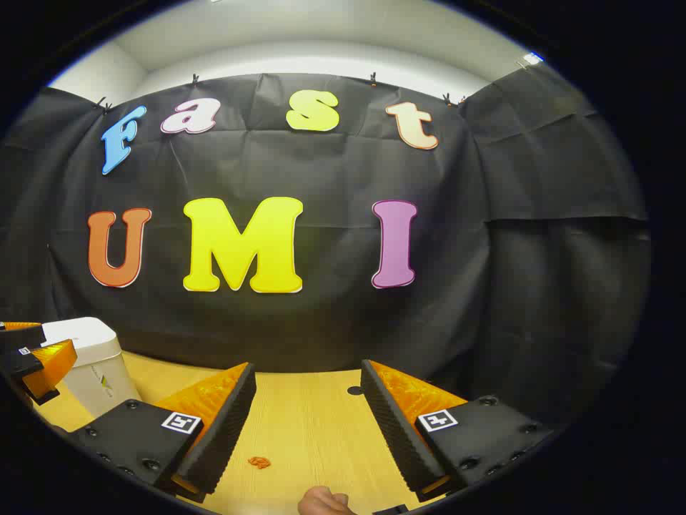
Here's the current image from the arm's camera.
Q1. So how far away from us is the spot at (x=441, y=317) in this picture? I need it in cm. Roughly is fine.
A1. 74

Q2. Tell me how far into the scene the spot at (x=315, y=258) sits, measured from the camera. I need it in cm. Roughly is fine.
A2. 65

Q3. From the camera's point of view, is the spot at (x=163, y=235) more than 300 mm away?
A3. Yes

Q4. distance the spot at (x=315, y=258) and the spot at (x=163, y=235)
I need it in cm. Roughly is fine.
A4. 49

